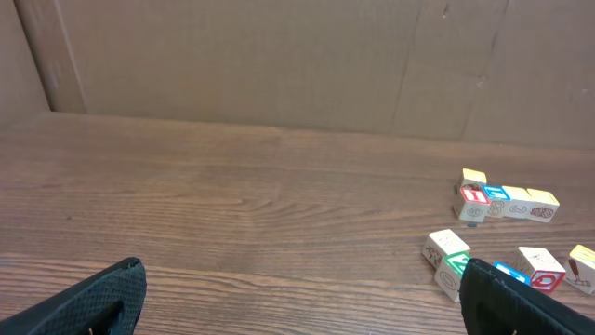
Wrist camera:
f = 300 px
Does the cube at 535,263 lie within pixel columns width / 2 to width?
yes
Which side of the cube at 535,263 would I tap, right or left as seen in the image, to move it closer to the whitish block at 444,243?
right
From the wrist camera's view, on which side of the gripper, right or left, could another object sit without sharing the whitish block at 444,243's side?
left
